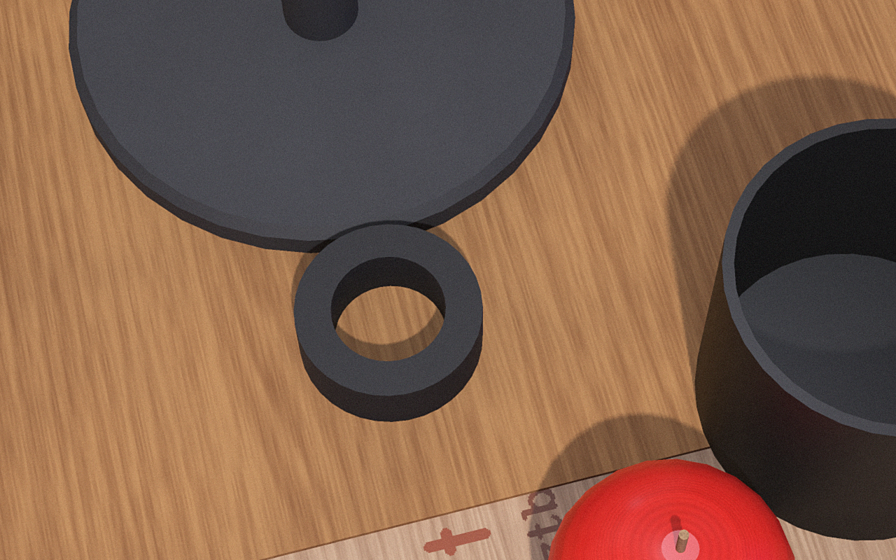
The actual distance between the point at (530, 288) and the point at (390, 524) is close to 3.2 inches.
The range from the camera to the point at (390, 524) is 22.8 inches.
The point at (126, 99) sits 24.5 inches from the camera.
The direct distance between the point at (820, 220) and the point at (787, 456) works out to 3.1 inches.
The camera's distance to the point at (787, 456) comes out to 21.3 inches.
The camera is separated from the point at (820, 220) by 23.1 inches.
